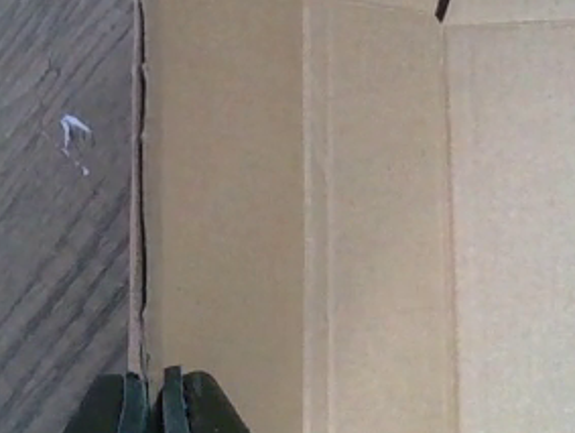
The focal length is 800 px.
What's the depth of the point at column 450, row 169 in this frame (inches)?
9.1 inches.

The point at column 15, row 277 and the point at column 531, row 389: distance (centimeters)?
16.7 centimeters.

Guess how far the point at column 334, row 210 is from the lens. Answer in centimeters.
21.8 centimeters.

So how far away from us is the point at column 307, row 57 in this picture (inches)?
8.6 inches.

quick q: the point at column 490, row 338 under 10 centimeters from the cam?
No.

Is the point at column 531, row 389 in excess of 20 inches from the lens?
No.

